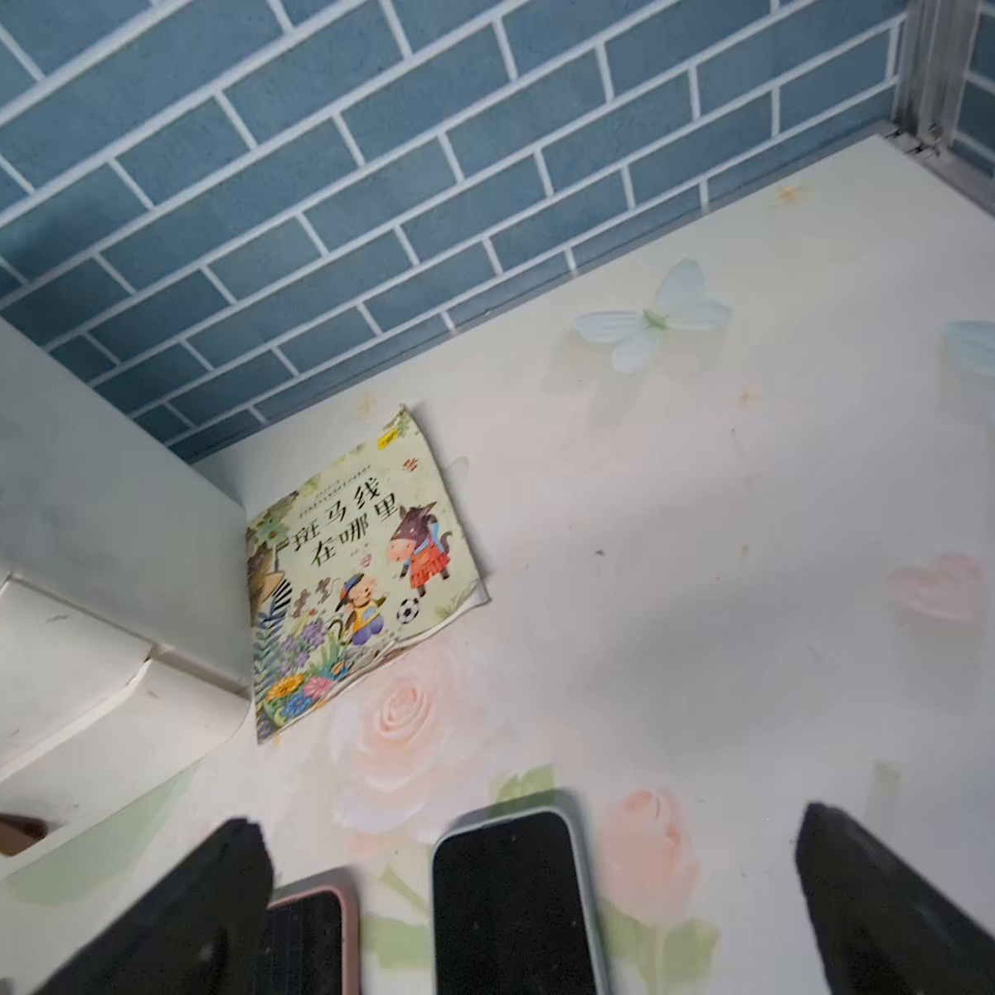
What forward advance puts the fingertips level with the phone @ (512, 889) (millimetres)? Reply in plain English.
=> Ignoring sideways offset, the phone @ (512, 889) is ahead of the fingertips along the tool axis by 92 millimetres.
